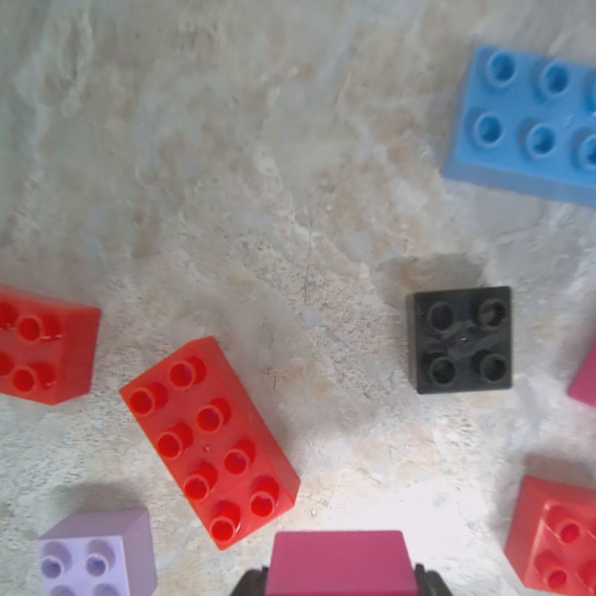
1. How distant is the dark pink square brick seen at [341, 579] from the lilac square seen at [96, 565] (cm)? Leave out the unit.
10.6
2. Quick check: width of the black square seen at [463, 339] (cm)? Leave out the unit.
3.1
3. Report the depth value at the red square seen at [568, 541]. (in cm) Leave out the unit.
13.4
